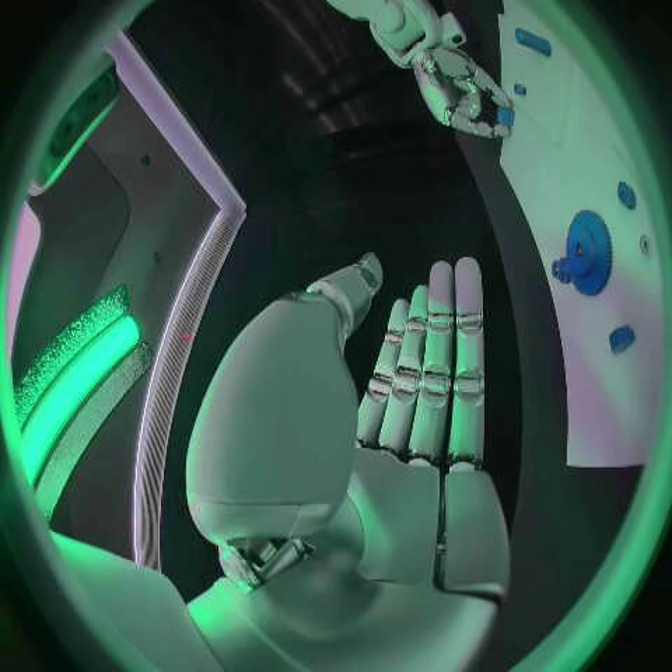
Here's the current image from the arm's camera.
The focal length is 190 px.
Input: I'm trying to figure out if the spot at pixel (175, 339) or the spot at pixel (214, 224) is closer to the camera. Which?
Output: spot at pixel (175, 339)
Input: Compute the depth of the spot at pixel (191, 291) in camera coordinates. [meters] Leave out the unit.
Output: 1.2
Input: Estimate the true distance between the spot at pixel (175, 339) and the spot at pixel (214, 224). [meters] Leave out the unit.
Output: 0.8
